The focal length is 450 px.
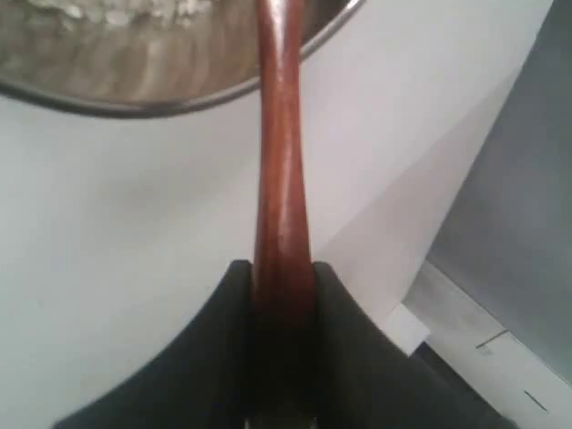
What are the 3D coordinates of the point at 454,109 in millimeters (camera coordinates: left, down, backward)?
(-186, -116, -493)

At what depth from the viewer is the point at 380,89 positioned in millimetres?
336

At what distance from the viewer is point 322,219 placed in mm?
412

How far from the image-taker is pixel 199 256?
29.6cm

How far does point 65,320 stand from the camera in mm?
239

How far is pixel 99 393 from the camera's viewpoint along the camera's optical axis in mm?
316

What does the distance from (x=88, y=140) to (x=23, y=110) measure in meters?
0.029

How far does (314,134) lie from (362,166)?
110 mm

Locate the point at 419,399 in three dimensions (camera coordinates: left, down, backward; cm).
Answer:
(-1.9, 2.6, -6.5)

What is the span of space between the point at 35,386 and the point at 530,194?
804mm

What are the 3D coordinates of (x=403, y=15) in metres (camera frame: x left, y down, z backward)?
(-0.078, -0.132, -0.295)

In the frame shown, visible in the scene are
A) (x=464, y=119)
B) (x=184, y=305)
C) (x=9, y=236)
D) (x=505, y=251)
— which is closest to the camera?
(x=9, y=236)

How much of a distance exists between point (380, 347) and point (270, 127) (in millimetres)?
51

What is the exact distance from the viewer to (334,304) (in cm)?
9.3

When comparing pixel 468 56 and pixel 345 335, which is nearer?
pixel 345 335

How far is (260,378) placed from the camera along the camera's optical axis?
2.80 inches

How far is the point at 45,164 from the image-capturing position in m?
0.171

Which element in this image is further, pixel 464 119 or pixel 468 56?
pixel 464 119

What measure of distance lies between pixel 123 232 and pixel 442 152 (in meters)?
0.444

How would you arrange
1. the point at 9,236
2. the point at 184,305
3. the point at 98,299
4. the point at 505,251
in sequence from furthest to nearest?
the point at 505,251
the point at 184,305
the point at 98,299
the point at 9,236

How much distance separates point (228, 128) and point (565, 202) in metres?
0.737

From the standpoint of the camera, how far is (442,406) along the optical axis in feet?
0.207

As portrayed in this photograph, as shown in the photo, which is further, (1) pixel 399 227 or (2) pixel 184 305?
(1) pixel 399 227
